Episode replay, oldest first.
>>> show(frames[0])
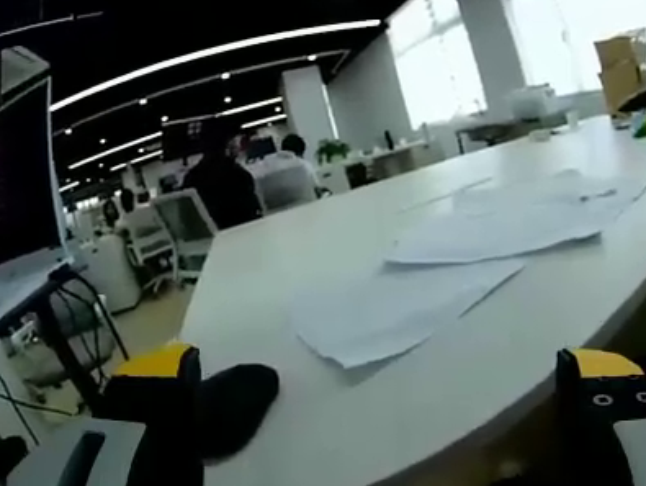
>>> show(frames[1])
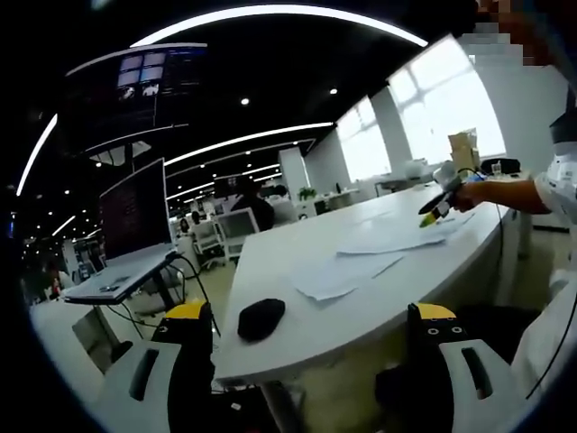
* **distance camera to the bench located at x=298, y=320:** 0.27 meters.
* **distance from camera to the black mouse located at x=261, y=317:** 0.26 meters.
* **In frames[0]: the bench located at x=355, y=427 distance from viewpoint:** 0.21 meters.
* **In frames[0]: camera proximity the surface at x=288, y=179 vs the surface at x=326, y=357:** The surface at x=326, y=357.
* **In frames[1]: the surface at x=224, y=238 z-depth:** 2.09 meters.
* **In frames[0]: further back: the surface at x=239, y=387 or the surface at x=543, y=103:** The surface at x=543, y=103.
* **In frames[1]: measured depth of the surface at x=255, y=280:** 0.47 meters.
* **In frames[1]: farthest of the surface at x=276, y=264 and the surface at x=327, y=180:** The surface at x=327, y=180.
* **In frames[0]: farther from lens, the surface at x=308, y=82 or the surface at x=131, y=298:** The surface at x=308, y=82.
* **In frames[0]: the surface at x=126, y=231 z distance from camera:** 3.38 meters.
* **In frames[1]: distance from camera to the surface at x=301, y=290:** 0.36 meters.
